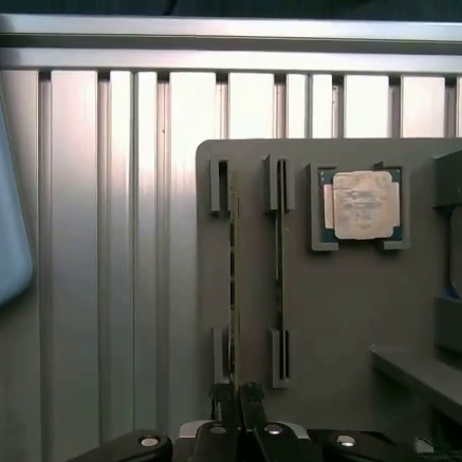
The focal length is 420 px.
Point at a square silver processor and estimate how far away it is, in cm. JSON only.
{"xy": [363, 206], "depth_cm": 26.6}
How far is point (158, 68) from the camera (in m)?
0.282
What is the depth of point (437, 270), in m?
0.281
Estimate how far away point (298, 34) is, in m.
0.283
